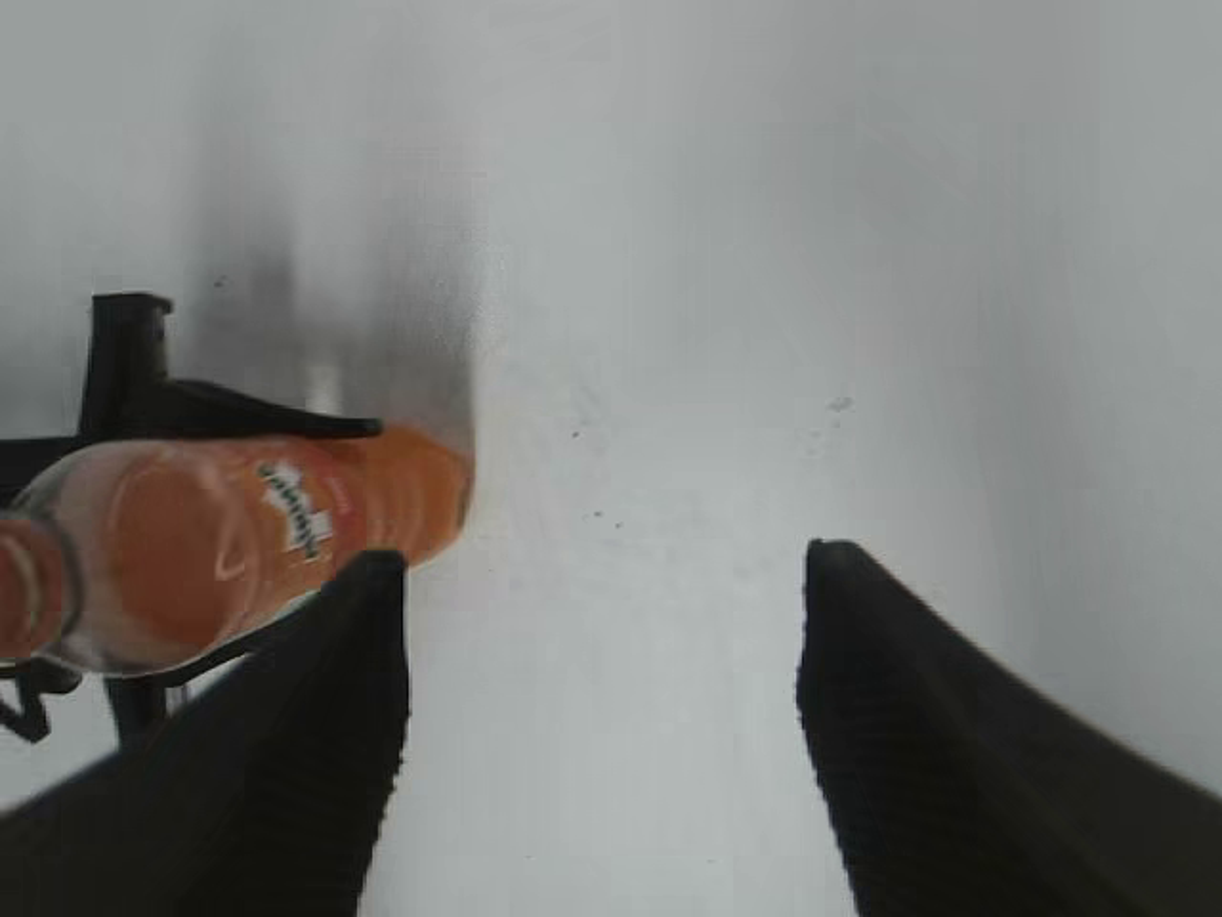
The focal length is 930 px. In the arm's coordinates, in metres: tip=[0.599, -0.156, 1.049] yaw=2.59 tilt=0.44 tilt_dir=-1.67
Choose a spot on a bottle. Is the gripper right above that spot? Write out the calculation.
Bottle: pixel (149, 553)
Going straight down, the gripper lands at: (725, 464)
Gap right in the image ≈ -0.122 m
Gap up in the image ≈ -0.007 m
Image right, in the arm's axes = (cos(yaw), sin(yaw)) = (cos(2.59), sin(2.59)) = (-0.852, 0.524)
Image up, in the arm's axes = (-sin(yaw), cos(yaw)) = (-0.524, -0.852)
Move = gap right · image right + gap up · image up = -0.122 · (-0.852, 0.524) + (-0.007) · (-0.524, -0.852) = (0.108, -0.058) m
New position = tip + move = (0.599, -0.156) + (0.108, -0.058) = (0.707, -0.214) m
Length of the move = √(0.108² + (-0.058)²) = 0.123 m
Lined up (within 0.02 m)? 0.123 ≥ 0.02, so no
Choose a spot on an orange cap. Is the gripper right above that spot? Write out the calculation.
Orange cap: pixel (31, 554)
Going straight down, the gripper lands at: (725, 464)
Gap right in the image ≈ -0.130 m
Gap up in the image ≈ -0.004 m
Image right, in the arm's axes = (cos(yaw), sin(yaw)) = (cos(2.59), sin(2.59)) = (-0.852, 0.524)
Image up, in the arm's axes = (-sin(yaw), cos(yaw)) = (-0.524, -0.852)
Move = gap right · image right + gap up · image up = -0.130 · (-0.852, 0.524) + (-0.004) · (-0.524, -0.852) = (0.113, -0.065) m
New position = tip + move = (0.599, -0.156) + (0.113, -0.065) = (0.712, -0.221) m
Length of the move = √(0.113² + (-0.065)²) = 0.130 m
Lined up (within 0.02 m)? 0.130 ≥ 0.02, so no
